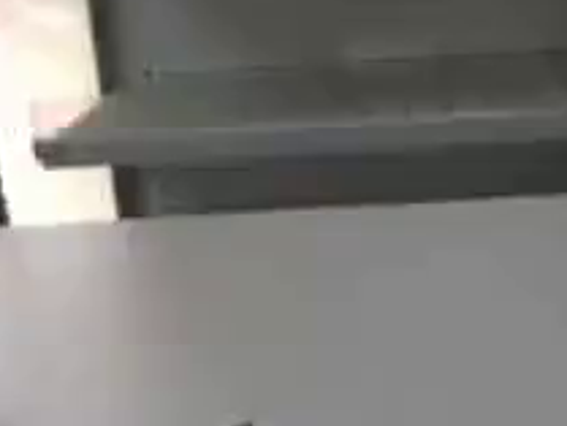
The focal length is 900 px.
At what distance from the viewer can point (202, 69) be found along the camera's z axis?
1.54m

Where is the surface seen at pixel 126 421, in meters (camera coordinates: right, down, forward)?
(-0.063, 0.086, 0.376)

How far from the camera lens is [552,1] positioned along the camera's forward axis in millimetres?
1418

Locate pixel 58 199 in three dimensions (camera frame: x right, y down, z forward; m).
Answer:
(-0.431, -0.024, 1.842)

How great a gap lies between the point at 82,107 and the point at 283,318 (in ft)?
3.28

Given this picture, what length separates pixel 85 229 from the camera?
0.64m

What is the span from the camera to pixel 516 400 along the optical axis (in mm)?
352

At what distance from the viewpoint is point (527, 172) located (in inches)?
58.27

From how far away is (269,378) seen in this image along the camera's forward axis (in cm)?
39.6

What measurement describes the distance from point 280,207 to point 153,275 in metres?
1.01

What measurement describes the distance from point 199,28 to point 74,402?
1185 mm

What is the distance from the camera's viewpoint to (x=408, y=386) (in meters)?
0.38

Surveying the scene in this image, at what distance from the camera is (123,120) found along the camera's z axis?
128.2cm

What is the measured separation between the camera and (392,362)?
1.299 ft

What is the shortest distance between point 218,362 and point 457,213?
0.23 m

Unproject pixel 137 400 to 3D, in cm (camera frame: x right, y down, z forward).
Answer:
(-6.1, 8.0, 39.3)

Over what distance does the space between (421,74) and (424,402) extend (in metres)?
1.06

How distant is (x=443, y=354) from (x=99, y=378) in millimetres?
156
